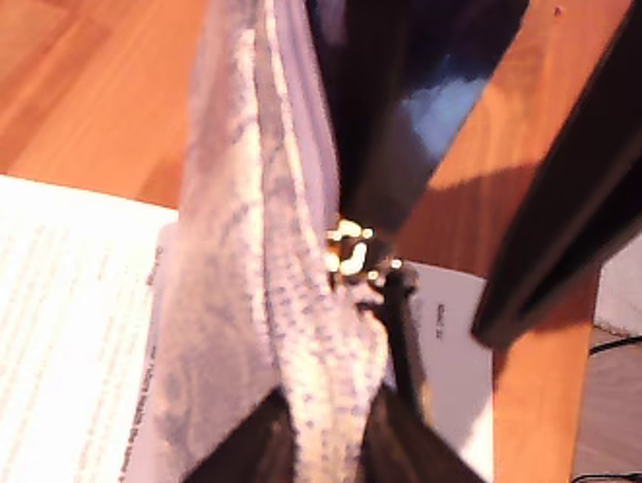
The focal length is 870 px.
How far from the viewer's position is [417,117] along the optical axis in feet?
0.520

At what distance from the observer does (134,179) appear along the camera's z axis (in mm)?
336

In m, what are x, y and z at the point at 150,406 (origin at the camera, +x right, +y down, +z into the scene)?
(-0.055, 0.053, 0.283)

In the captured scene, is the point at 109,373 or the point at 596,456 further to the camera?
the point at 596,456

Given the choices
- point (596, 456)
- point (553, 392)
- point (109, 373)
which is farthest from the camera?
point (596, 456)

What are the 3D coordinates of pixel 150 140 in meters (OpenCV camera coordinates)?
(-0.068, -0.040, 0.349)

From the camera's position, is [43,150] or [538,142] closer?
[43,150]

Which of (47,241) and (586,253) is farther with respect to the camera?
(47,241)

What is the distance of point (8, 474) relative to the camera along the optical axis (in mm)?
262

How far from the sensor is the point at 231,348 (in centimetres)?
13.9

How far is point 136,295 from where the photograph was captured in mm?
306

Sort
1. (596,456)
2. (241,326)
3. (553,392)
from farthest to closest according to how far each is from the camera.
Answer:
(596,456)
(553,392)
(241,326)

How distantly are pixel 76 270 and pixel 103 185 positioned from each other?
0.040m

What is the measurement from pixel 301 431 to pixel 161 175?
9.23 inches

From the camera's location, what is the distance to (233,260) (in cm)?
13.8

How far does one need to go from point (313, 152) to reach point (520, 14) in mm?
74

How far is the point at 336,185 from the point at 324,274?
0.059 ft

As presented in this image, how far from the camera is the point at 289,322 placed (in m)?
0.126

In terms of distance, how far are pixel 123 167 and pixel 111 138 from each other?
1.6 cm

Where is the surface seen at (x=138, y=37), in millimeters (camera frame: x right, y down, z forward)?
(-80, -89, 381)

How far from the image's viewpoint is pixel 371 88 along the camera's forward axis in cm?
15.0

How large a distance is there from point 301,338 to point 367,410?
0.045 ft

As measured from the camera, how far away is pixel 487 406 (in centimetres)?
30.8
